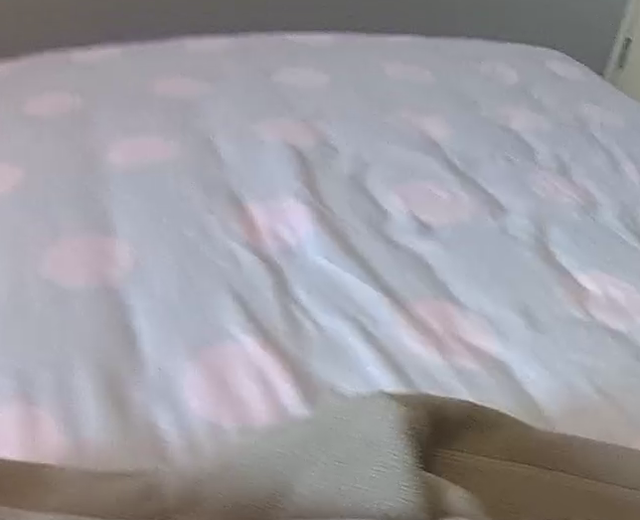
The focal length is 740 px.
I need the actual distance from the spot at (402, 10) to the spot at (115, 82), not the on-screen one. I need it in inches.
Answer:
50.1 inches
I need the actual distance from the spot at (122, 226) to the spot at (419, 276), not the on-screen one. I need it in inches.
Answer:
9.4 inches
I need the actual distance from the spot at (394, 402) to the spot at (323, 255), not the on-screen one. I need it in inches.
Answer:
9.8 inches
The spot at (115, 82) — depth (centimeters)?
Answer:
84.7 centimeters
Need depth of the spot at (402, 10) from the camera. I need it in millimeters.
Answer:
1945 millimeters
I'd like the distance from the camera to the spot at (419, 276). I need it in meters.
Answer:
0.550 meters
